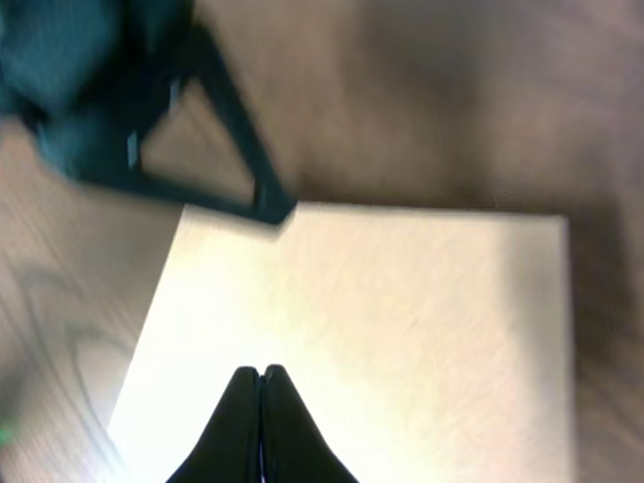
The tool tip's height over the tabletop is 230 mm.
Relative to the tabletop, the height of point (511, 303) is 114 mm.
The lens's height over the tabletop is 323 mm.
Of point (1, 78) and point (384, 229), point (384, 229) is lower.
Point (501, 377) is 118 mm above the tabletop.
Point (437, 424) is 120 mm above the tabletop.
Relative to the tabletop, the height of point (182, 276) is 110 mm.
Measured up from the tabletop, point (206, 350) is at 114 mm.
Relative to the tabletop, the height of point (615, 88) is 0 mm.
